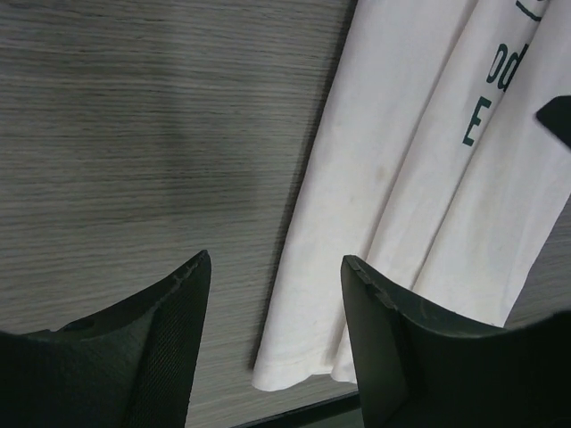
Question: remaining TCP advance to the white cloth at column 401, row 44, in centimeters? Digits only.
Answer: 10.5

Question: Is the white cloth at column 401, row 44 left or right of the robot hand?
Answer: right

